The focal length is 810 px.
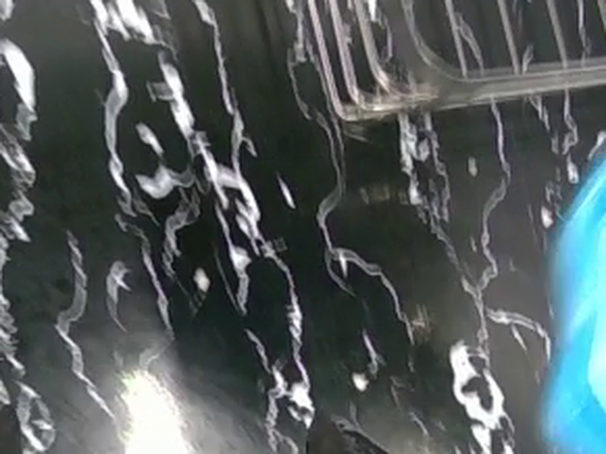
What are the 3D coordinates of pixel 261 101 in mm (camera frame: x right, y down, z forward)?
(-21, -59, 398)

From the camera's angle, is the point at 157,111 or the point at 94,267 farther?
the point at 157,111

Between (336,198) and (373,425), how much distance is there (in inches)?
4.34

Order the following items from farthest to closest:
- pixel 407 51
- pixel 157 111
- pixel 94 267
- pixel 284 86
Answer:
pixel 407 51, pixel 284 86, pixel 157 111, pixel 94 267

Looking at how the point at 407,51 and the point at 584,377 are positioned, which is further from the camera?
the point at 407,51

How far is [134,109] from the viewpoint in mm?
373

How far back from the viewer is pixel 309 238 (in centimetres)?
39.4

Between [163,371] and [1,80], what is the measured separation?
0.484 feet

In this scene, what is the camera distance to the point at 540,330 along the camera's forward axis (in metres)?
0.433

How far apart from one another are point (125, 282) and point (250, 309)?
0.196 ft

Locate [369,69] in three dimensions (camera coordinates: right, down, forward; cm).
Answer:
(3.1, -7.7, 42.4)

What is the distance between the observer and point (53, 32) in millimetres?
365

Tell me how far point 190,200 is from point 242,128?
44 mm

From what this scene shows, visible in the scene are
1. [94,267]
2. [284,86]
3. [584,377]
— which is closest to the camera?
[584,377]

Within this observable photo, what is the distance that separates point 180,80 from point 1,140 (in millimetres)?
88

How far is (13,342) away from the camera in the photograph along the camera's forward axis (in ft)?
1.088

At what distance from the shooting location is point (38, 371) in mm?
333

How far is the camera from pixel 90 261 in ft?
1.153

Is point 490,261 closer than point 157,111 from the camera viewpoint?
No

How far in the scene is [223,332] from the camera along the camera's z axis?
369 millimetres

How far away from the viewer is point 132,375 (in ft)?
1.144

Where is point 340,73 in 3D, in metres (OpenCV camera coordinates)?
(0.017, -0.074, 0.417)

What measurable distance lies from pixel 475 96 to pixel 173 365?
8.29 inches
